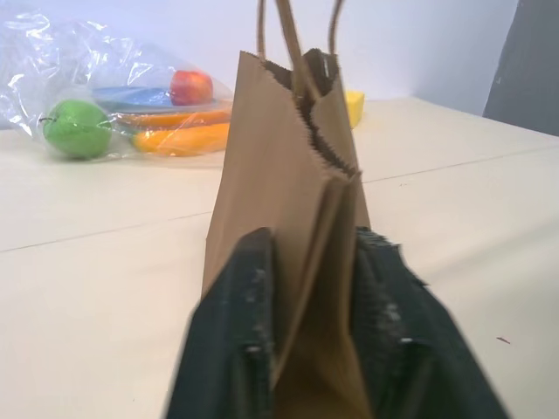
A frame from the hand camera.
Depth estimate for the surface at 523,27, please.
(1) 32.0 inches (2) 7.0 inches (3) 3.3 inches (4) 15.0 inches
(1)
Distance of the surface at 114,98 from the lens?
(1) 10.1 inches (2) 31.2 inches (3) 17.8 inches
(3)
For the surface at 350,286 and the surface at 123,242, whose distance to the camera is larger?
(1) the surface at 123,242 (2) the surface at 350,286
(1)
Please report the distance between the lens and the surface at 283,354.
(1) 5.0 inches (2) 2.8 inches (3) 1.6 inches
(2)
